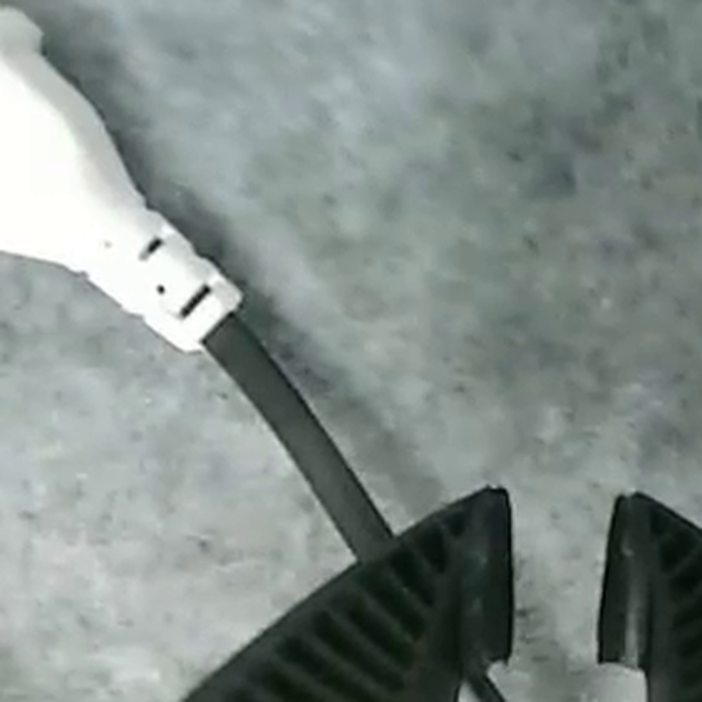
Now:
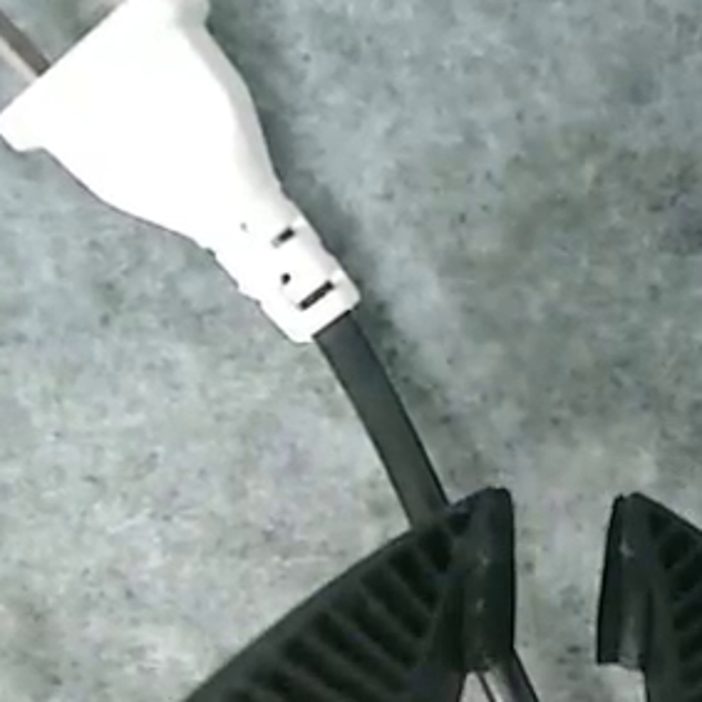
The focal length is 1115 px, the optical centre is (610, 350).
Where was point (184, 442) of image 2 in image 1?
[106, 466]
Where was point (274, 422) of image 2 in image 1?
[187, 434]
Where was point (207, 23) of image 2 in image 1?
[40, 49]
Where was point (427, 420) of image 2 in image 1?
[333, 408]
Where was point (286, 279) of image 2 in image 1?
[161, 290]
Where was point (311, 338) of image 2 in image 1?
[199, 345]
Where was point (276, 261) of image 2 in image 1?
[147, 274]
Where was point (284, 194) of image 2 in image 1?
[147, 206]
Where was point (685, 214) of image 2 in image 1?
[549, 159]
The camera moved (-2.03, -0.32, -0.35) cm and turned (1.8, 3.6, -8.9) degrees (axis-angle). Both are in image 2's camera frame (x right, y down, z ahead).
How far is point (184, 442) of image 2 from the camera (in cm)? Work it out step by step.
Same point in image 1: (106, 466)
Lens distortion: small
With the camera's turn undone = (106, 466) rotated by (-1.8, -3.6, 8.9) degrees = (3, 418)
Parallax in x = 3 - 184 = -181 px
Pixels from centre = 3 - 610 = -607 px
Depth = (focal length * move right - pixels from centre * move ahead) / parallax = (1115 * (-2.03) - (-607) * (-0.35)) / (-181) = (-2263.45 - 212.45) / (-181) = -2475.9 / (-181) = 13.7 cm
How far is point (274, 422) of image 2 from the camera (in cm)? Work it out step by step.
Same point in image 1: (187, 434)
Lens distortion: small
With the camera's turn undone = (187, 434) rotated by (-1.8, -3.6, 8.9) degrees = (93, 398)
Parallax in x = 93 - 274 = -181 px
Pixels from centre = 93 - 610 = -517 px
Depth = (focal length * move right - pixels from centre * move ahead) / parallax = (1115 * (-2.03) - (-517) * (-0.35)) / (-181) = (-2263.45 - 180.95) / (-181) = -2444.4 / (-181) = 13.5 cm
